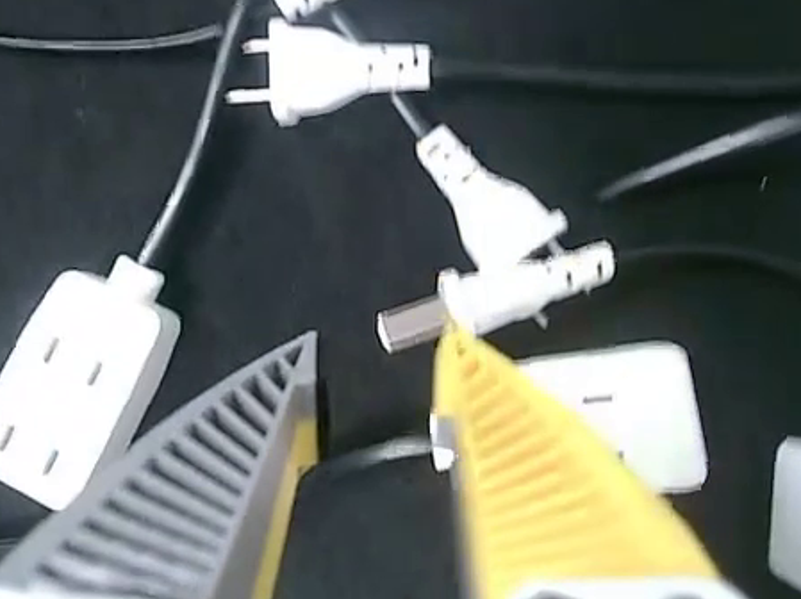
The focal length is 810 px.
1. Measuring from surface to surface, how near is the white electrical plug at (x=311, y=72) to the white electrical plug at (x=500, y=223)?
10 millimeters
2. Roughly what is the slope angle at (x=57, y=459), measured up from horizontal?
2°
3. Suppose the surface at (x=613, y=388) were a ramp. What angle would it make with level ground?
5°
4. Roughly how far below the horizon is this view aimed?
87°
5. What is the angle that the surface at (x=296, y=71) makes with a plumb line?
77°
